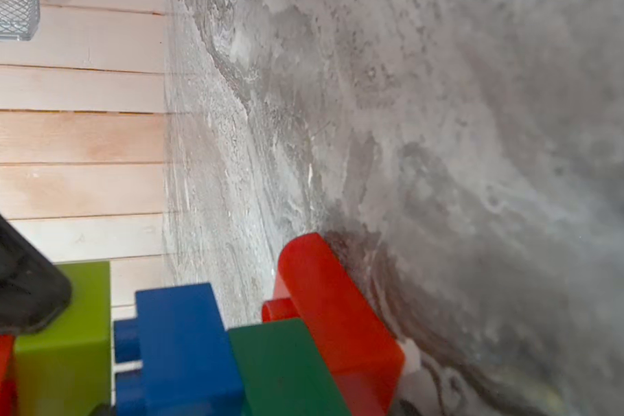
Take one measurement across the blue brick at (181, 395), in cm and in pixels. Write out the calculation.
Real size ≈ 2.3 cm
Edges: (120, 403), (242, 388)
Size in pixels = sqrt((242 - 120)^2 + (403 - 388)^2) = 123 px
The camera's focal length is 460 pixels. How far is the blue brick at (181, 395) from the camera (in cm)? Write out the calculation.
Depth = focal length * real size / size in pixels = 460 * 2.3 / 123 = 8.6 cm
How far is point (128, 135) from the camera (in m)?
0.596
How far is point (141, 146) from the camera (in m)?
0.606
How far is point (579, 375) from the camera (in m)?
0.064
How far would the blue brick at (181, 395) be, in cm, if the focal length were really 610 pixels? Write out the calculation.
Depth = focal length * real size / size in pixels = 610 * 2.3 / 123 = 11.4 cm
